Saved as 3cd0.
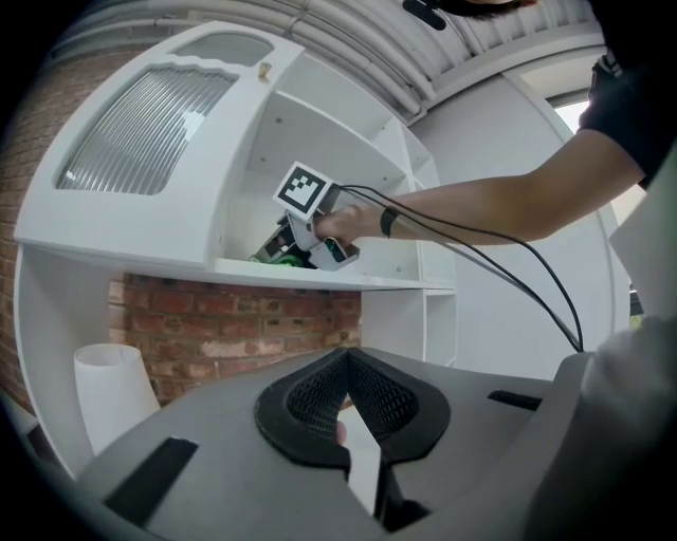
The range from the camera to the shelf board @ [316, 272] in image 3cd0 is 8.0 in.
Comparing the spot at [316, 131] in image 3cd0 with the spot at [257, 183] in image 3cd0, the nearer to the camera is the spot at [316, 131] in image 3cd0.
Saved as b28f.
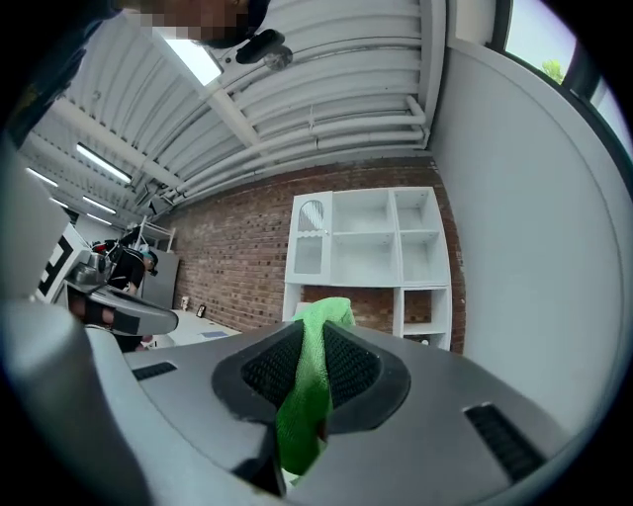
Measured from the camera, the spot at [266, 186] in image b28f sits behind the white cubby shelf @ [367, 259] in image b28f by 24.8 in.
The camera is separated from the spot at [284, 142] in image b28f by 49.8 in.
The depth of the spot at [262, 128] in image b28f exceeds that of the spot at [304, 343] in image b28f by 51.4 in.
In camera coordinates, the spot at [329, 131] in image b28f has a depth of 44.5 in.
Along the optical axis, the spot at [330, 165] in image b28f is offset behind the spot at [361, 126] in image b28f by 19.6 in.
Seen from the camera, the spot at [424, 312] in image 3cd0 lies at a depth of 14.2 in.
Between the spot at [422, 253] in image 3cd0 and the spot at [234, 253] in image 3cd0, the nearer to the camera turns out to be the spot at [234, 253] in image 3cd0.
